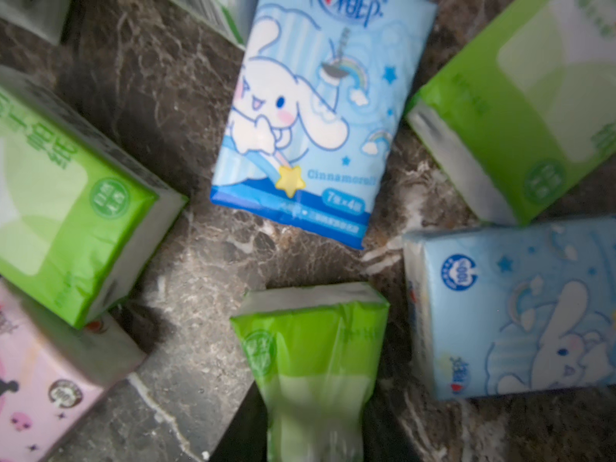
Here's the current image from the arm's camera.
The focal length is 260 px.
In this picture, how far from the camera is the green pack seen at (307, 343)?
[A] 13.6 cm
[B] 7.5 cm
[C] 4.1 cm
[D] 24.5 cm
[B]
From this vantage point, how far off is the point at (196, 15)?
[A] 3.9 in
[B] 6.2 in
[A]
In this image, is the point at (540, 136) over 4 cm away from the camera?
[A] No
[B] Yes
[B]
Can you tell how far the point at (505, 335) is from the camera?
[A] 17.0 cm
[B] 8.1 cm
[B]
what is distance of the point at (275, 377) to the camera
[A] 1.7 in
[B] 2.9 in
[B]
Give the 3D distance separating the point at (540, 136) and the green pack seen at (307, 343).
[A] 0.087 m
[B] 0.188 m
[A]
